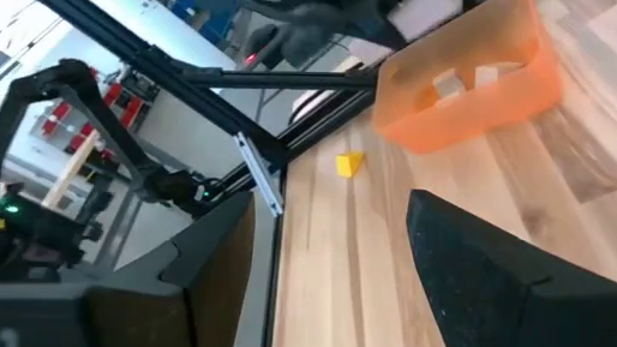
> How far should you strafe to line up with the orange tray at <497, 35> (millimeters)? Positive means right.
222
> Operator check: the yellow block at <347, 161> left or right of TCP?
right
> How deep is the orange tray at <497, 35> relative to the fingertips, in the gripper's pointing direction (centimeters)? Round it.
36
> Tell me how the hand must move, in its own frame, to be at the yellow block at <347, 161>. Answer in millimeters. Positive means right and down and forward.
(63, 160, 409)
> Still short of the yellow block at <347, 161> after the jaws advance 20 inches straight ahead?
Nope.
